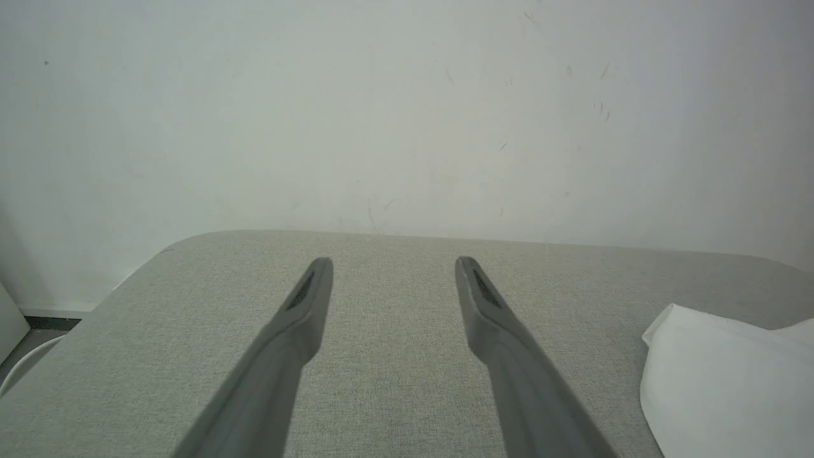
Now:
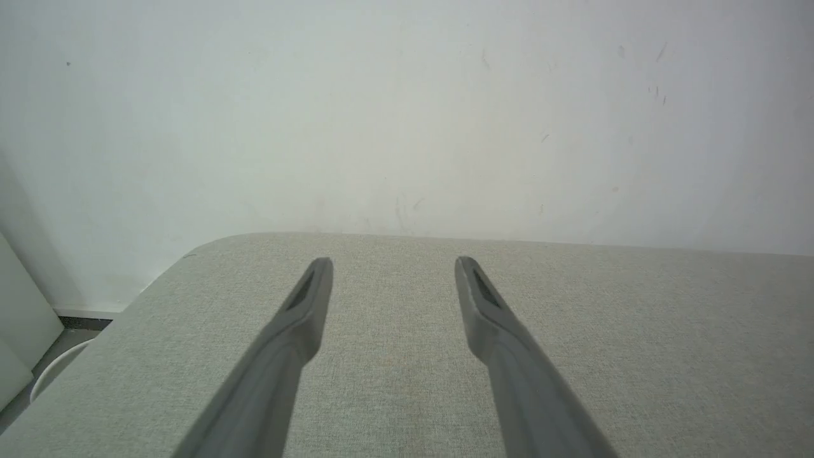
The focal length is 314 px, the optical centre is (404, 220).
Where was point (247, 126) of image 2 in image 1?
[224, 128]
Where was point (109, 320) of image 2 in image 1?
[78, 320]
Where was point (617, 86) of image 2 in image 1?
[566, 101]
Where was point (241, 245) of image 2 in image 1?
[218, 240]
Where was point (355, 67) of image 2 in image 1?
[329, 76]
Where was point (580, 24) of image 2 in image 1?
[533, 45]
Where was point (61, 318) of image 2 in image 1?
[27, 318]
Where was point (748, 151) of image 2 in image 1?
[684, 161]
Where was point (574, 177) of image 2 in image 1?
[531, 182]
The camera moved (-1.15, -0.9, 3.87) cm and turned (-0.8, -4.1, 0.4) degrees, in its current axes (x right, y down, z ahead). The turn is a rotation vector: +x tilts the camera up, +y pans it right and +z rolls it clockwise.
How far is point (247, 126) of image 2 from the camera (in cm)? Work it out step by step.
Match in image 1: (224, 128)
Lens distortion: small
Without the rotation = (224, 128) rotated by (0.8, 4.1, -0.4) degrees = (251, 128)
Shift in x = 251 - 247 = 4 px, too small to triangulate
Estimated depth: about 50.7 cm
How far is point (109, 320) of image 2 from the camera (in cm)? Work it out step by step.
Match in image 1: (78, 320)
Lens distortion: too large to triangulate
Estimated depth: about 73.1 cm
